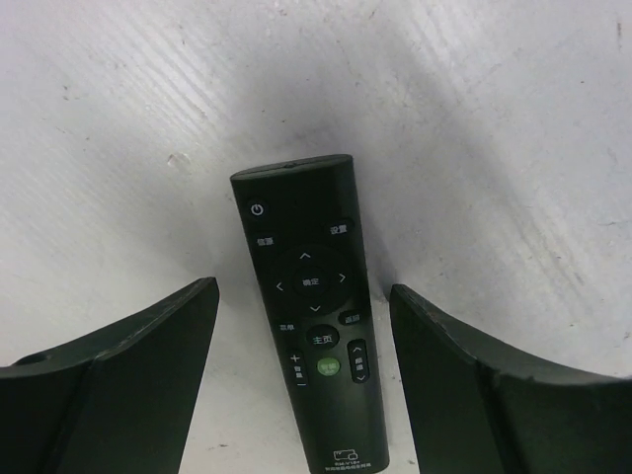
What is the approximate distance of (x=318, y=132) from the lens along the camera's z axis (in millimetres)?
126

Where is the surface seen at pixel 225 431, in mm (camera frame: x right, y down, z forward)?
(-45, 97, 198)

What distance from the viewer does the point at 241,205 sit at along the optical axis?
12.4 centimetres

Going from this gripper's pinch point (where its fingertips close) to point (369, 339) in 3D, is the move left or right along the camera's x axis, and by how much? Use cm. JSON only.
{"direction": "right", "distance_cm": 2.6}

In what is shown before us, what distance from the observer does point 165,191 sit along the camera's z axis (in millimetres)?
139

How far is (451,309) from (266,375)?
87mm

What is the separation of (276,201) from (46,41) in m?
0.086

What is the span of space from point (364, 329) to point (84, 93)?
0.410ft

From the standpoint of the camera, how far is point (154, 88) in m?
0.123

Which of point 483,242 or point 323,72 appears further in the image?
point 483,242

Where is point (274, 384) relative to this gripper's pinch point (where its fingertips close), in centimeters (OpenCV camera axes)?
(-1.4, 4.9, 3.1)

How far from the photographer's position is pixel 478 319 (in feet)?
0.509

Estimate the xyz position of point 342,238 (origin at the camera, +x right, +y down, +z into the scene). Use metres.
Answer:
(0.009, -0.001, 0.126)

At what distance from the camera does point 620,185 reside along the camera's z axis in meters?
0.127

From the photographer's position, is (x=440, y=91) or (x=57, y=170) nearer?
(x=440, y=91)

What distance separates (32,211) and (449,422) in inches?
6.25

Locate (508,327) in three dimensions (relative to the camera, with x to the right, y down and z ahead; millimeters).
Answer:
(79, 35, 156)

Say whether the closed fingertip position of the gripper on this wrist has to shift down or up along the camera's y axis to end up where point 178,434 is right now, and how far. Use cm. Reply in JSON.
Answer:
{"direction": "down", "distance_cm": 3.8}

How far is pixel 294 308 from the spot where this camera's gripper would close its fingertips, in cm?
1.2

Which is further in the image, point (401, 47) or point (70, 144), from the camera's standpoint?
point (70, 144)

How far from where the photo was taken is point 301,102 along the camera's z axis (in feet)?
0.399

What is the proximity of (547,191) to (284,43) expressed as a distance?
0.320 ft

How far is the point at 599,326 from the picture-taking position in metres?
0.153

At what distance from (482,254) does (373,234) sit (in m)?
0.041

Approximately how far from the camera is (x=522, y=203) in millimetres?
132
